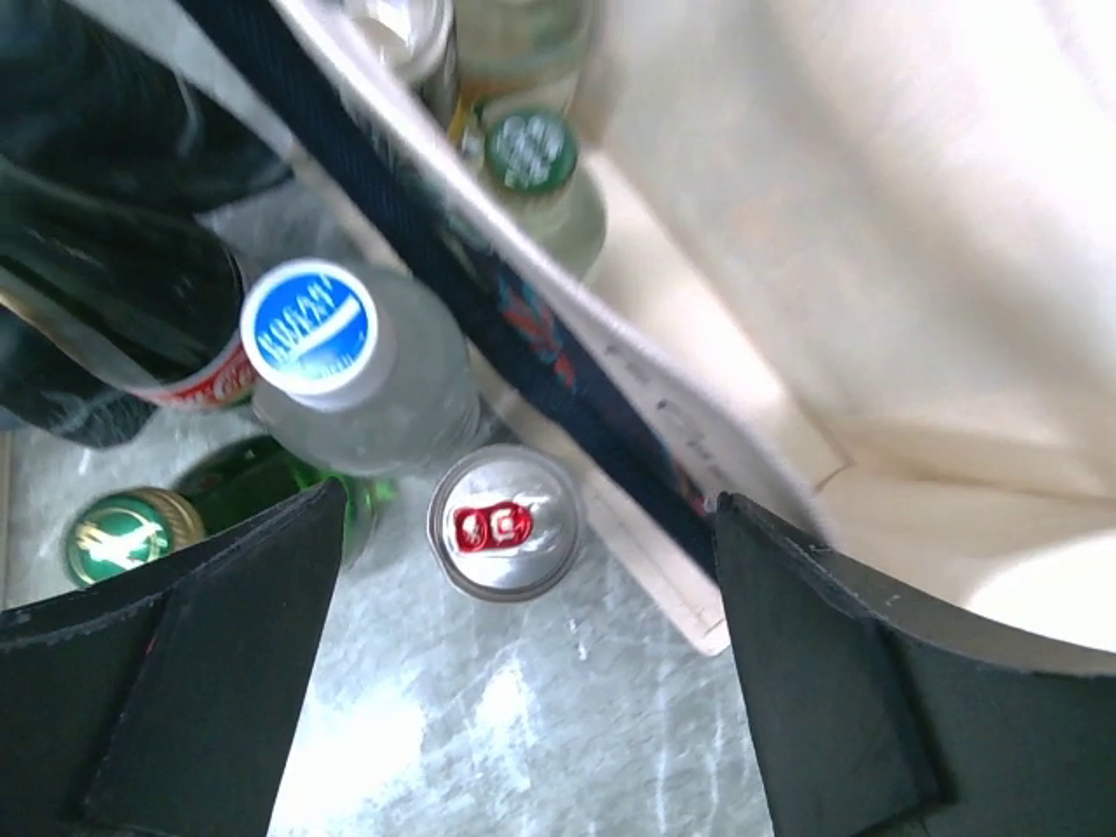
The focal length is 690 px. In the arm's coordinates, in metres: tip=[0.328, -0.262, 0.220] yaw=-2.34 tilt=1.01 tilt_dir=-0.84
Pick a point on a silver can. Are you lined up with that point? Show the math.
Silver can: at (506, 518)
Spot straight below the gripper: (511, 506)
Gap right in the picture ~ -0.001 m
Gap up in the picture ~ -0.004 m
Picture right, in the arm's axes = (cos(yaw), sin(yaw)) = (cos(-2.34), sin(-2.34)) = (-0.696, -0.718)
Picture up, in the arm's axes = (-sin(yaw), cos(yaw)) = (0.718, -0.696)
Move = gap right * picture right + gap up * picture up = -0.001 * (-0.696, -0.718) + (-0.004) * (0.718, -0.696) = (-0.002, 0.004) m
New position = tip + move = (0.328, -0.262) + (-0.002, 0.004) = (0.326, -0.258) m
Distance to move = sqrt((-0.002)**2 + 0.004**2) = 0.004 m
Lined up (within 0.02 m)? 0.004 < 0.02, so yes
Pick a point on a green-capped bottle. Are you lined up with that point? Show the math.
Green-capped bottle: at (532, 173)
Spot straight below the gripper: (511, 506)
Gap right in the picture ~ 0.002 m
Gap up in the picture ~ 0.095 m
Picture right, in the arm's axes = (cos(yaw), sin(yaw)) = (cos(-2.34), sin(-2.34)) = (-0.696, -0.718)
Picture up, in the arm's axes = (-sin(yaw), cos(yaw)) = (0.718, -0.696)
Move = gap right * picture right + gap up * picture up = 0.002 * (-0.696, -0.718) + 0.095 * (0.718, -0.696) = (0.067, -0.068) m
New position = tip + move = (0.328, -0.262) + (0.067, -0.068) = (0.395, -0.330) m
Distance to move = sqrt(0.067**2 + (-0.068)**2) = 0.095 m
Lined up (within 0.02 m)? 0.095 >= 0.02, so no
